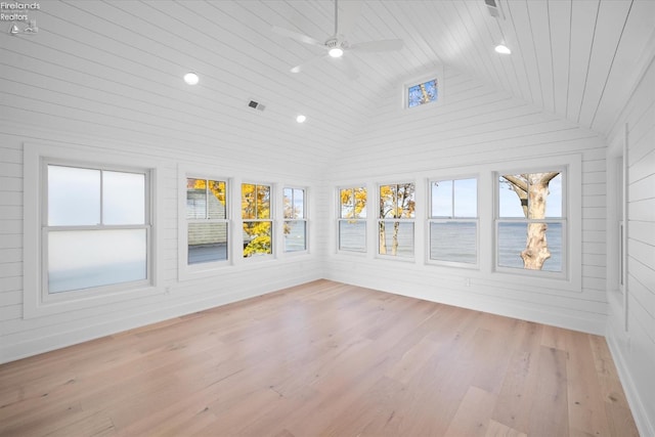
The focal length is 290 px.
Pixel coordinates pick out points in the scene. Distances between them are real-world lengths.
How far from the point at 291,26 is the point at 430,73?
249 centimetres

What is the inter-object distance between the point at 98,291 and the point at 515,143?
18.4 ft

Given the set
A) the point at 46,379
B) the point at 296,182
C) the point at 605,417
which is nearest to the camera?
the point at 605,417

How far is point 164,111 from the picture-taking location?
3387 millimetres

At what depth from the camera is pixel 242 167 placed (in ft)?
15.7

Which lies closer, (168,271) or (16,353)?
(16,353)

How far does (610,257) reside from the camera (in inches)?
126

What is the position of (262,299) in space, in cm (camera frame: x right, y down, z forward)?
(-108, 135, 482)

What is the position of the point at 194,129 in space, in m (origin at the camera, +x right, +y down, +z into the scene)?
(-1.74, -1.17, 3.81)

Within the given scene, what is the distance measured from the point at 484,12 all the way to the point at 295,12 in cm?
180

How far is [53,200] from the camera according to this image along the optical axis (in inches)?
126

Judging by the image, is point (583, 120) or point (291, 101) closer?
point (583, 120)

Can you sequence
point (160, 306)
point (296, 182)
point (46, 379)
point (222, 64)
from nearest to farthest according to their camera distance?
point (46, 379) → point (222, 64) → point (160, 306) → point (296, 182)

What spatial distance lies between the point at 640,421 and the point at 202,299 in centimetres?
459

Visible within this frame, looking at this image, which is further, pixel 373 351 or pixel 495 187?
pixel 495 187

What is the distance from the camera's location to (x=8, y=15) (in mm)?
2111

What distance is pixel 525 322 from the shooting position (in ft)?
12.2

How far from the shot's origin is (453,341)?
10.5ft

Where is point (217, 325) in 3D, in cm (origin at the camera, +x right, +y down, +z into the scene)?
(-140, 136, 367)

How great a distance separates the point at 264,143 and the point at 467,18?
309 centimetres

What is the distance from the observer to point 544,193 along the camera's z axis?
3.92 meters

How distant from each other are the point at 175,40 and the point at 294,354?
3.28 metres

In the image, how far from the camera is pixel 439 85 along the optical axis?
14.8ft
